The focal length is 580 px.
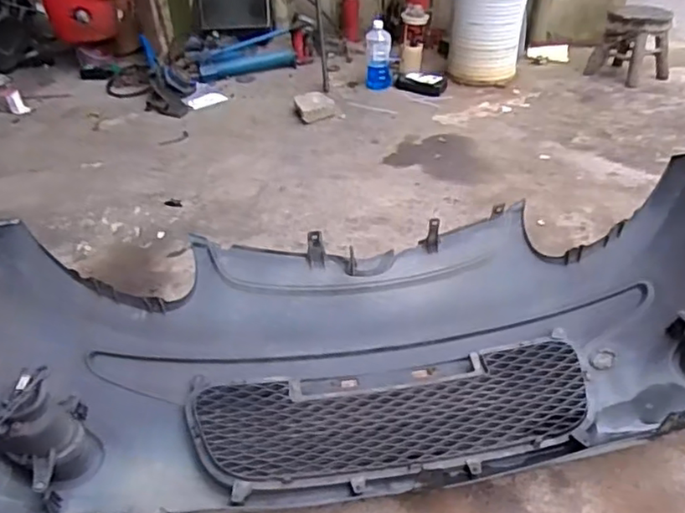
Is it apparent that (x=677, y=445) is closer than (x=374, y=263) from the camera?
Yes

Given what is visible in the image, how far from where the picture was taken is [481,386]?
1.154 metres

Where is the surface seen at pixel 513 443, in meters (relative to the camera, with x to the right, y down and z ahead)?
(0.317, 0.347, 1.035)

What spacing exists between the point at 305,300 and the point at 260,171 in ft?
3.321

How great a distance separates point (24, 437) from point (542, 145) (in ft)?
6.453

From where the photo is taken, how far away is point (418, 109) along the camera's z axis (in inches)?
106.11

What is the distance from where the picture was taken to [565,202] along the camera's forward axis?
1.889m

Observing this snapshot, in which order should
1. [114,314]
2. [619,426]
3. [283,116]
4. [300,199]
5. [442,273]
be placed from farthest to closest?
[283,116] > [300,199] > [442,273] > [114,314] > [619,426]

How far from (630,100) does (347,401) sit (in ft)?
6.786

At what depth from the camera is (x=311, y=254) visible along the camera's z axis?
52.34 inches

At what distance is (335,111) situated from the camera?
2.598m

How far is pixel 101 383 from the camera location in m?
1.125

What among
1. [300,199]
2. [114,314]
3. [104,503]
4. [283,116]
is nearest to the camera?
[104,503]

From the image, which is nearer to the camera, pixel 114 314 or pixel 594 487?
pixel 594 487

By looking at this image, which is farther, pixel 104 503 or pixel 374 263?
pixel 374 263

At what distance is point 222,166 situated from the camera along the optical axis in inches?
89.59

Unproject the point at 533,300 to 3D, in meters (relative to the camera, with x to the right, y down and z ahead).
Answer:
(0.430, 0.101, 1.300)

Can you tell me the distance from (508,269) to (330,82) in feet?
5.908

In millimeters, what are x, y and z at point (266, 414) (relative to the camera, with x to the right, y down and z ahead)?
(-147, 310, 1111)

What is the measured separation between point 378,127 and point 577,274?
136.5 centimetres

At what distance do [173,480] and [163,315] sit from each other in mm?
366

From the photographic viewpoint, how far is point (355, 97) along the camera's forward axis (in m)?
2.722

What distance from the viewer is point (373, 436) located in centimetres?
107.1
